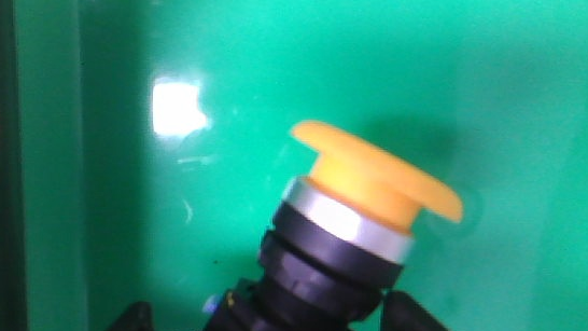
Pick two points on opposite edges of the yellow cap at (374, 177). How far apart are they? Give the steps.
Actual size ≈ 1.3 cm
Edge pixels: (357, 210), (388, 152)
Size in pixels = √((388 − 357)² + (210 − 152)²) = 66 px
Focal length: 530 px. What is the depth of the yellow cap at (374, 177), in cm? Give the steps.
Depth = focal length × actual size ÷ size in pixels = 530 × 1.3 ÷ 66 = 10.4 cm
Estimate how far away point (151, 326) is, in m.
0.111
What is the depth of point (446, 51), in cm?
14.2
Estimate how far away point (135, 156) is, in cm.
14.2
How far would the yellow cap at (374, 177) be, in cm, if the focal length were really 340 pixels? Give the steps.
Depth = focal length × actual size ÷ size in pixels = 340 × 1.3 ÷ 66 = 6.7 cm
